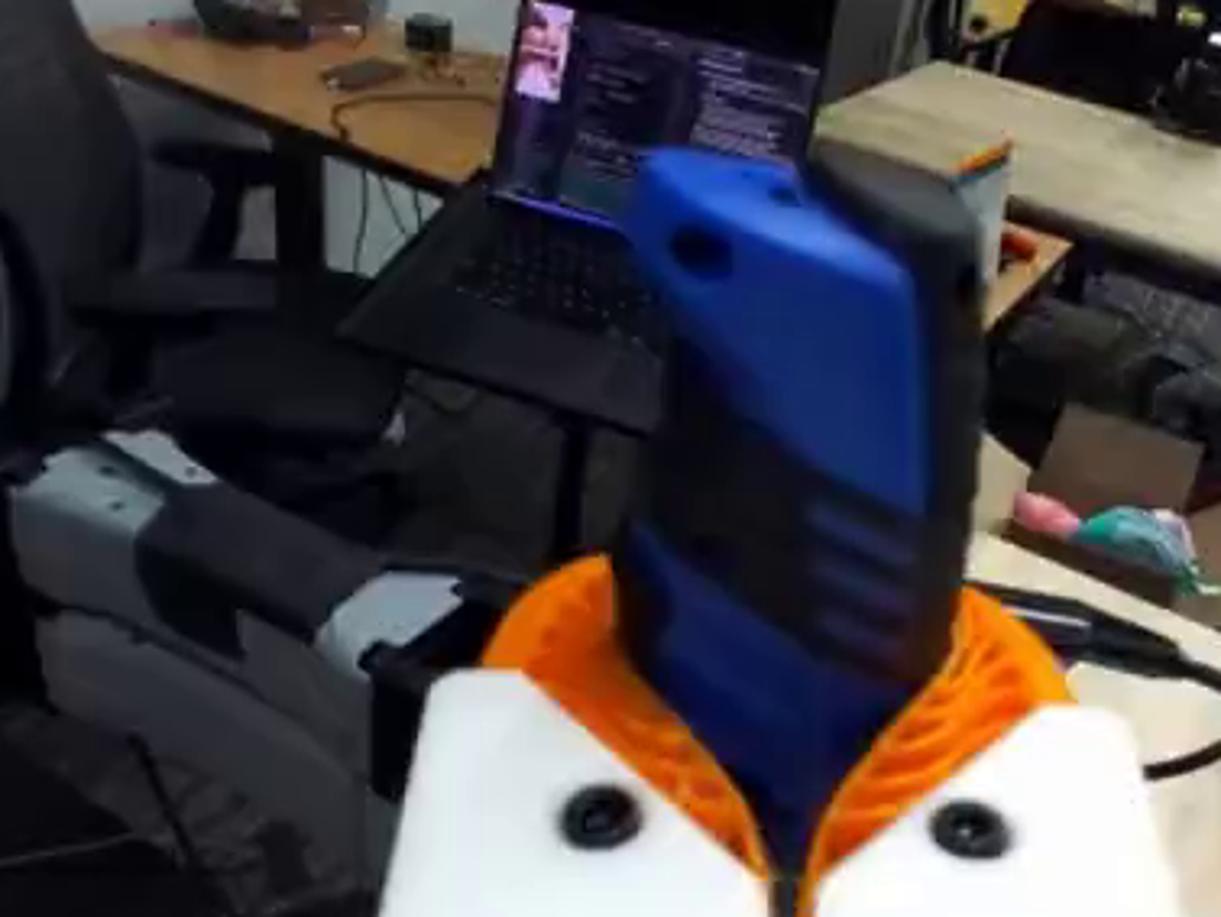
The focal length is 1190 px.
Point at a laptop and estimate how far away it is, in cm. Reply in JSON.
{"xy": [506, 306], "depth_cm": 107.0}
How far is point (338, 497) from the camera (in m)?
2.119
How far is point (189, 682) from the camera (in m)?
0.457
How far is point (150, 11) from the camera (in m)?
1.975
